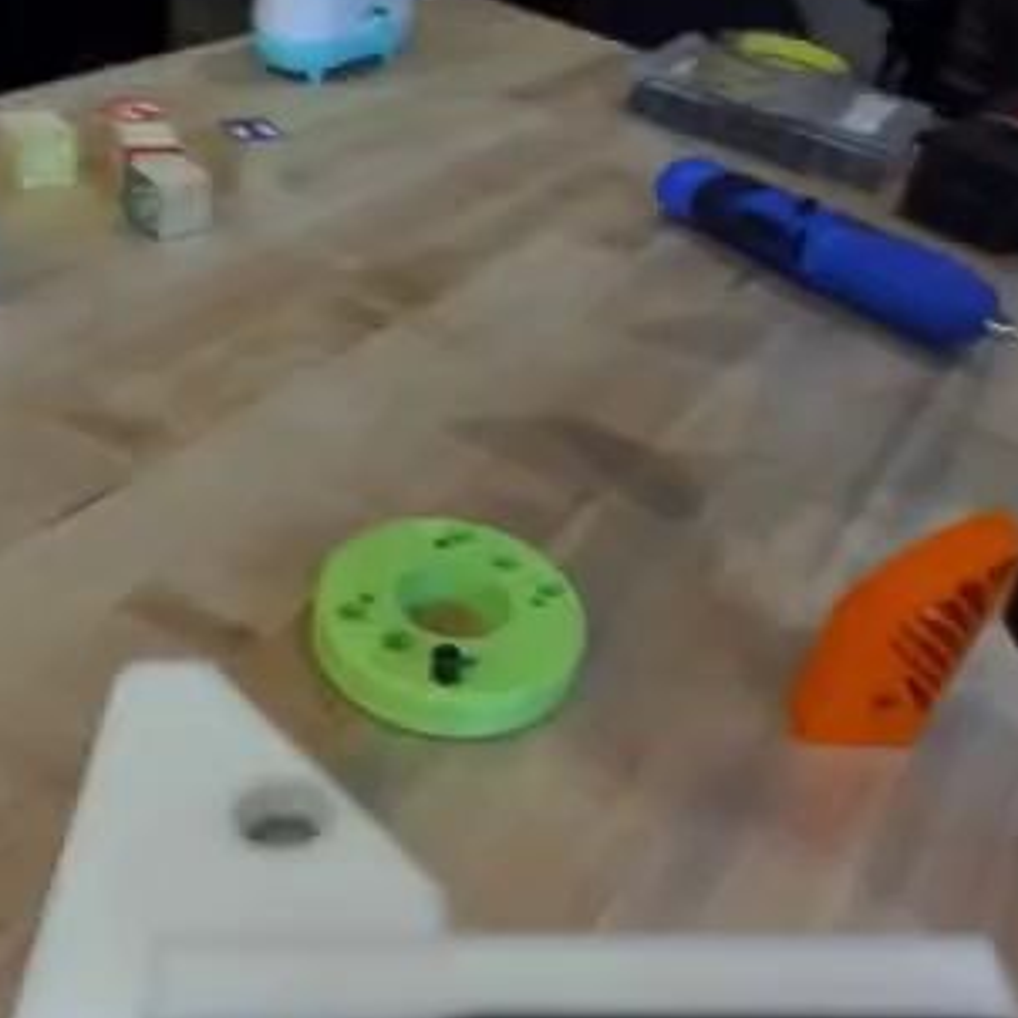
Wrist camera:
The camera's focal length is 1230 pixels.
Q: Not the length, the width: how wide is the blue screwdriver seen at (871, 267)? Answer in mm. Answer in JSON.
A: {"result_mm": 42}
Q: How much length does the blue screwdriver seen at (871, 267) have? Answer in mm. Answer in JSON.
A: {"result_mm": 212}
